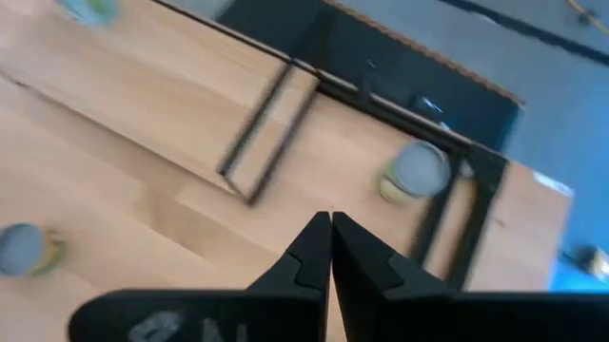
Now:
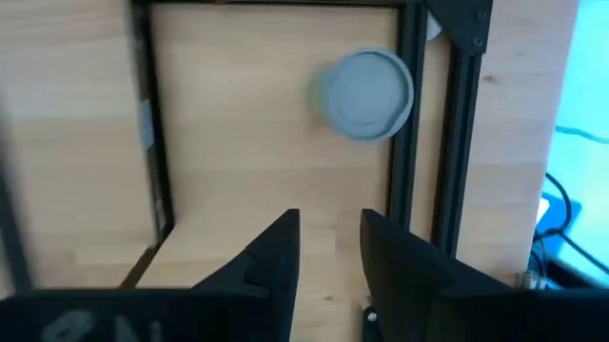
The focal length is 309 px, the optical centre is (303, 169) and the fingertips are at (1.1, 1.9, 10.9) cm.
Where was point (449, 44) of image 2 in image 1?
[476, 183]
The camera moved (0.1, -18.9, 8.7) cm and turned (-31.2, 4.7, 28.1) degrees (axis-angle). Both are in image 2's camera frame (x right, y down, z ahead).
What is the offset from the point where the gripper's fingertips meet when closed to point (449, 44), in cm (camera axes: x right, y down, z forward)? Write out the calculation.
In image 1: (476, 183)
Lens distortion: small
Corrected for the turn = (476, 183) rotated by (31.2, -4.7, -28.1) degrees = (416, -88)
Disparity in y = -88 - 44 = -132 px
Pixels from centre = -88 - 169 = -257 px
Depth = (focal length * move down - pixels from centre * move ahead) / disparity = (309 * (-18.9) - (-257) * 8.7) / (-132) = (-5840.1 - (-2235.9)) / (-132) = -3604.2 / (-132) = 27.3 cm
Right of the camera ~ 13.0 cm
Down from the camera ~ -11.2 cm
Offset = (right, down, depth) - fingertips = (13.0, -11.2, 27.3) - (1.1, 1.9, 10.9) = (11.9, -13.1, 16.4) cm
Between the fingers? no
